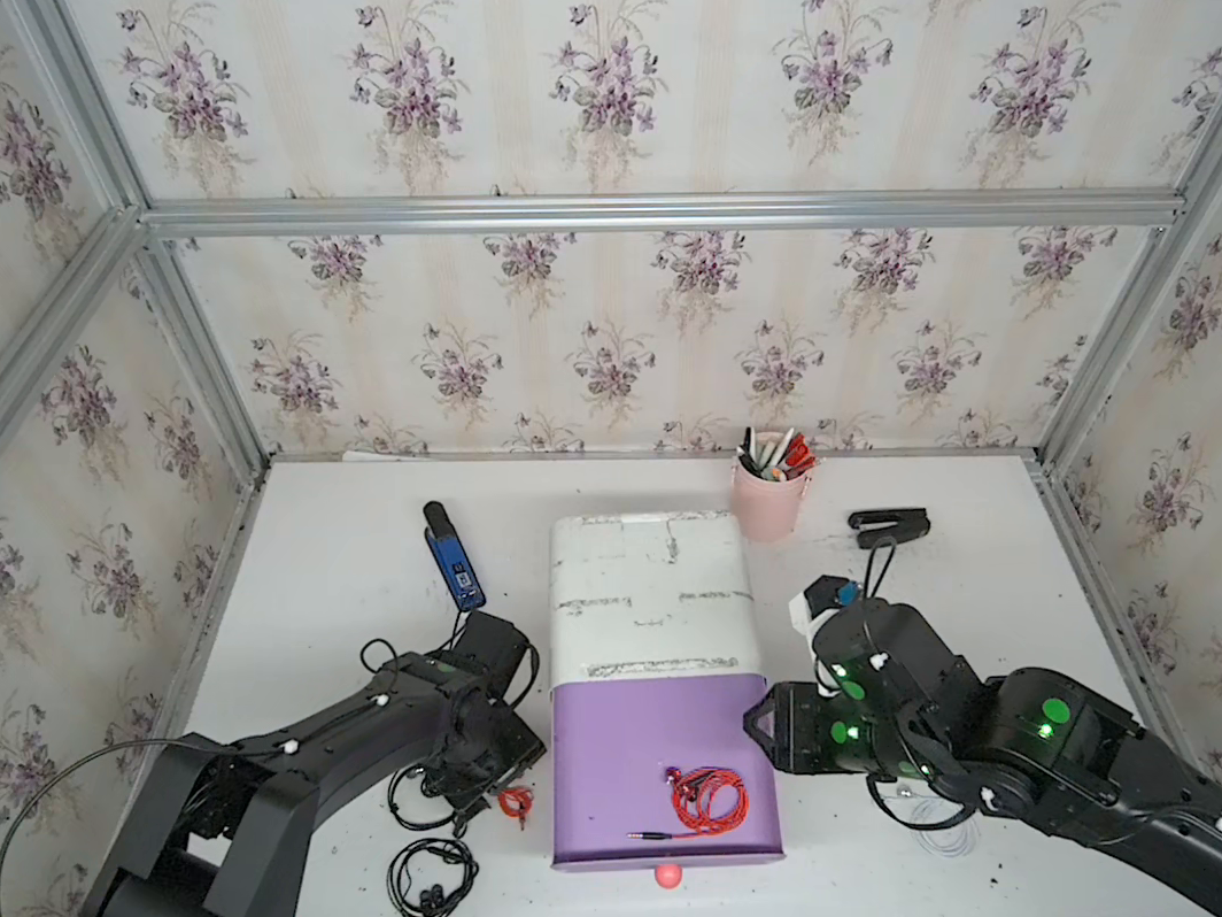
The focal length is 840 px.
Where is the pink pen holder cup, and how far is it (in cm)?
(773, 474), 104.4 cm
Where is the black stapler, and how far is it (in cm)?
(903, 523), 113.0 cm
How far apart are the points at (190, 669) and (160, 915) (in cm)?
68.3
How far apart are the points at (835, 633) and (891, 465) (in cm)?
76.1
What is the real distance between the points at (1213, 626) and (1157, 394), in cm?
29.4
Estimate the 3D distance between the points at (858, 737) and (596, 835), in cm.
29.1
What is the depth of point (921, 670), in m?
0.504
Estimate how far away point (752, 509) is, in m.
1.100
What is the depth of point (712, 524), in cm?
85.2
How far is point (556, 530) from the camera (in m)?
0.860
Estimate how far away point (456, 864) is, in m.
0.857
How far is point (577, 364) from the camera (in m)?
1.161
